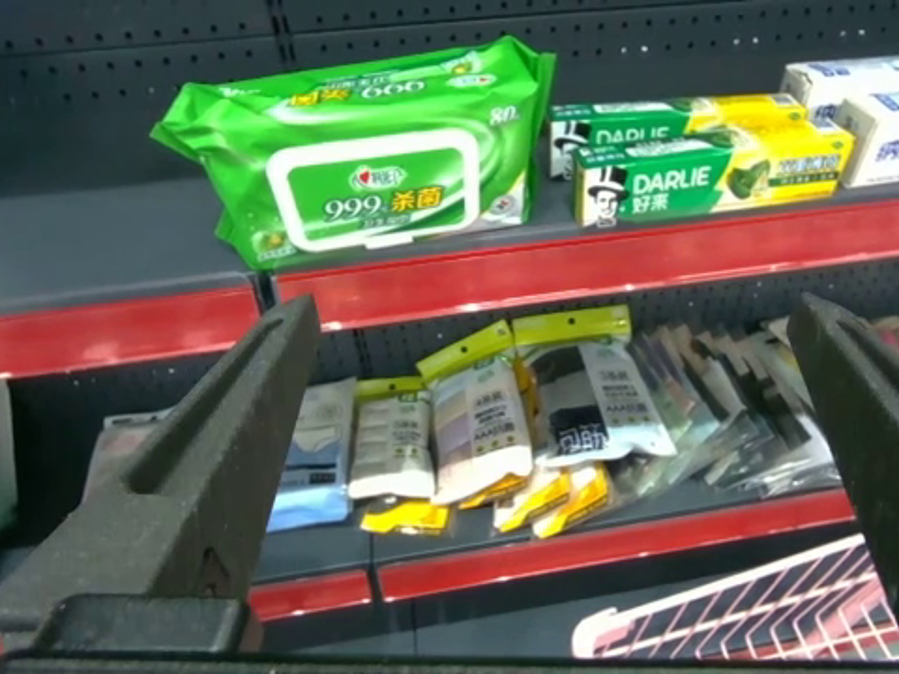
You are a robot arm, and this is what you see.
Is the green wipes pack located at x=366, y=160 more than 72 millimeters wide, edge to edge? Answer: yes
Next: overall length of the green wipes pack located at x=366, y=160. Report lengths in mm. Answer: 189 millimeters
